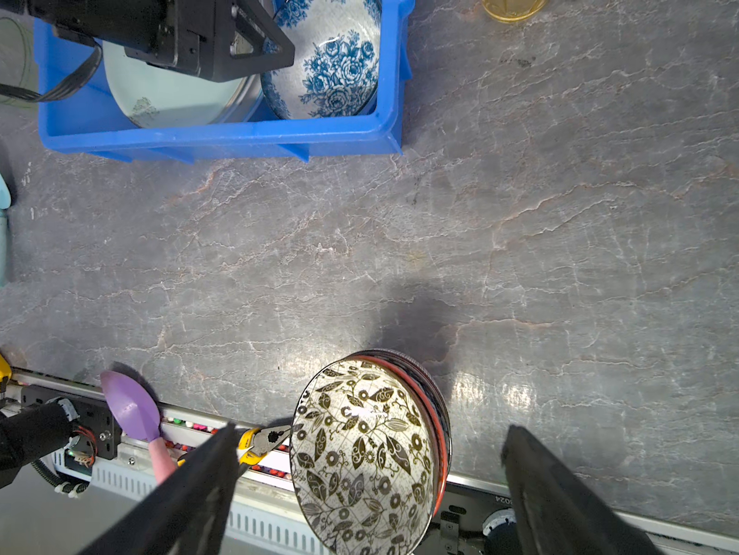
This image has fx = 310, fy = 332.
> Estimate depth: the point at x=505, y=42. [centimeters] No need to be exact. Reply in plain English.
Estimated at 27 centimetres.
> Estimate depth: the point at x=266, y=154. [centimeters] No need to be exact. Reply in plain English.
Estimated at 33 centimetres.
> Estimate depth: the point at x=276, y=510. [centimeters] No need to be exact. Reply in plain English.
Estimated at 37 centimetres.
> Estimate depth: the point at x=233, y=94. [centimeters] No need to be exact. Reply in plain English.
Estimated at 30 centimetres.
> Estimate depth: the point at x=193, y=167. [centimeters] No need to be exact. Reply in plain English.
Estimated at 38 centimetres.
> Estimate depth: the point at x=505, y=236. [centimeters] No need to be exact. Reply in plain English.
Estimated at 28 centimetres.
> Along the viewing direction, how far away is the point at x=529, y=287? [centimeters] No need to be exact. Reply in plain English.
I'd estimate 27 centimetres.
> Estimate how far the point at x=233, y=94 lies from the point at x=505, y=42 in the physical scene. [centimeters] No need to be exact. Reply in plain English.
About 25 centimetres, straight-line.
